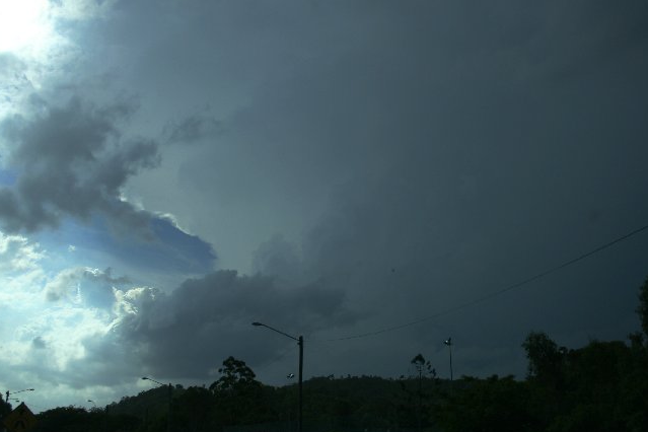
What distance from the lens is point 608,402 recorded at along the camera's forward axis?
4352 cm

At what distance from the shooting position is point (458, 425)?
43.6 meters

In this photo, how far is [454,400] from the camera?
45.0 meters

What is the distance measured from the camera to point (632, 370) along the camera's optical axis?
46.5 meters

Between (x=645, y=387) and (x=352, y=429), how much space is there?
2423cm

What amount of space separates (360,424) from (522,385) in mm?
18069

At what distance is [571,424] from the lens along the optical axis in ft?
133

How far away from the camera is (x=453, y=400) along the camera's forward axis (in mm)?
45075

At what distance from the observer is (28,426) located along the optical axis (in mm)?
25669

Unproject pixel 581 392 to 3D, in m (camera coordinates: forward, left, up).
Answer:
(61.49, -23.68, -16.27)

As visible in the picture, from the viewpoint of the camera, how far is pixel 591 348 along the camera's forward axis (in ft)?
230

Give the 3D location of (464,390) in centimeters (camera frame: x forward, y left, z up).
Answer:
(4567, -956, -1186)

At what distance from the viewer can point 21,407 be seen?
83.2ft

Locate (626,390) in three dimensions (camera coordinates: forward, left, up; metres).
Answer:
(40.08, -18.15, -10.51)
